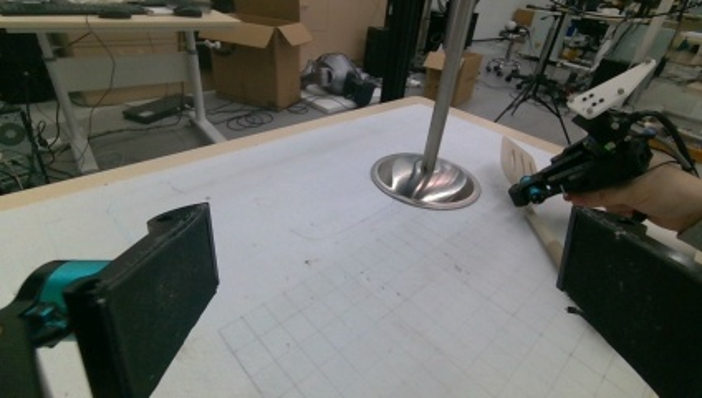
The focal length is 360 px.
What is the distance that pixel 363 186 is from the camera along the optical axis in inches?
18.36

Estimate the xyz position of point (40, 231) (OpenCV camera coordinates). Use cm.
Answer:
(-30.1, 3.1, 34.5)

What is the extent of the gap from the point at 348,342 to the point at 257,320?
2.89 inches

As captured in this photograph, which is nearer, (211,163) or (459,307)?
(459,307)

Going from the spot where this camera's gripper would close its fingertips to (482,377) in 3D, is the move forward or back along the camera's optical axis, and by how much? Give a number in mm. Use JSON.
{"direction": "forward", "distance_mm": 145}

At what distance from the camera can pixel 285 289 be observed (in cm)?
31.2

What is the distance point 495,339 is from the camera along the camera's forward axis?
11.33 inches

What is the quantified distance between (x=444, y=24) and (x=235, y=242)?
3650 mm

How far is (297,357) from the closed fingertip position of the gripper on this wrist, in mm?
187

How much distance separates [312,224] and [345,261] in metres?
0.07

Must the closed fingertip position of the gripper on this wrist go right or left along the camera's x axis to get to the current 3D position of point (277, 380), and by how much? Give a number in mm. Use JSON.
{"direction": "left", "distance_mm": 60}

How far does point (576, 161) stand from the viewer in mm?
410

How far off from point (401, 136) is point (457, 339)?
399 millimetres

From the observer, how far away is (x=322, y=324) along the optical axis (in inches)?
11.21

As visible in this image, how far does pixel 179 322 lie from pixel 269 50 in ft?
7.59

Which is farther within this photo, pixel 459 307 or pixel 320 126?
pixel 320 126

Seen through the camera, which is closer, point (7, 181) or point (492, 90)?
point (7, 181)

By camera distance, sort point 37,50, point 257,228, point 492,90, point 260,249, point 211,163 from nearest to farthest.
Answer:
point 260,249
point 257,228
point 211,163
point 37,50
point 492,90

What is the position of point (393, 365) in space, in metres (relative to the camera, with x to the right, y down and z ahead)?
(0.030, 0.121, 0.260)

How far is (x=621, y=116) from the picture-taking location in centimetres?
35.1

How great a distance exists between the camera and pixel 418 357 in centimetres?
26.8

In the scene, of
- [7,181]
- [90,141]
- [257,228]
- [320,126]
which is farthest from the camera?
[90,141]

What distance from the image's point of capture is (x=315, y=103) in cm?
244.5

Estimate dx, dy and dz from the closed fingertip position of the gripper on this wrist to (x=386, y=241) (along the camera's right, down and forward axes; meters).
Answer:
(0.027, 0.037, 0.264)

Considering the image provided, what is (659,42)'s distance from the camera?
2.97 m

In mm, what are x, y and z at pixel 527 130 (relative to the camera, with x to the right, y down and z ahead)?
(1262, -494, 2570)

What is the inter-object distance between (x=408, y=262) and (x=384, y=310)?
66 millimetres
